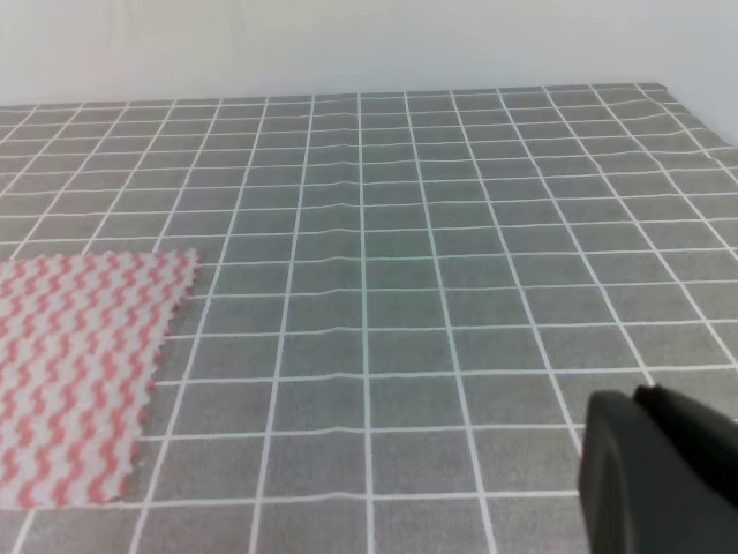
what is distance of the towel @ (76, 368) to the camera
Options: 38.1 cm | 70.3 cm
38.1 cm
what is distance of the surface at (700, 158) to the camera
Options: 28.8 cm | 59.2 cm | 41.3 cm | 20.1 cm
59.2 cm
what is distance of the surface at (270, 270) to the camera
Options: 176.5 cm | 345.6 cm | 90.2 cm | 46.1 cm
46.1 cm
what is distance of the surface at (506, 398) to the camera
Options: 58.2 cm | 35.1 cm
35.1 cm
